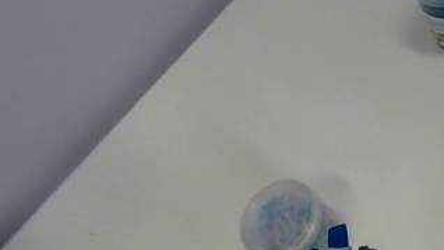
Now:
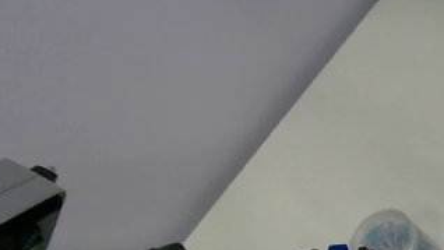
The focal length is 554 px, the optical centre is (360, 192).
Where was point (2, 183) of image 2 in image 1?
moved
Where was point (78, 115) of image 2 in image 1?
out of view
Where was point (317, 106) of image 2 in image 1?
[221, 48]
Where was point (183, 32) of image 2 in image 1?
out of view
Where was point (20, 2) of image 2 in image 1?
out of view
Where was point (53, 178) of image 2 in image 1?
moved
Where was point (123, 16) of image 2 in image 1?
out of view
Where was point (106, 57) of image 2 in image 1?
out of view
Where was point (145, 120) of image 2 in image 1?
[9, 45]
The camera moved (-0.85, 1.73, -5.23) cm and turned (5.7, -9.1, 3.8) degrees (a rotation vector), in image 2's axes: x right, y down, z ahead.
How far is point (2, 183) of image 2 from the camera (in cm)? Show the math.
Same point in image 1: it moved, so can't triangulate
Estimated depth ≈ 17.6 cm
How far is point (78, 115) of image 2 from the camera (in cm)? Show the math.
Same point in image 1: out of view, so can't triangulate
Estimated depth ≈ 59.7 cm
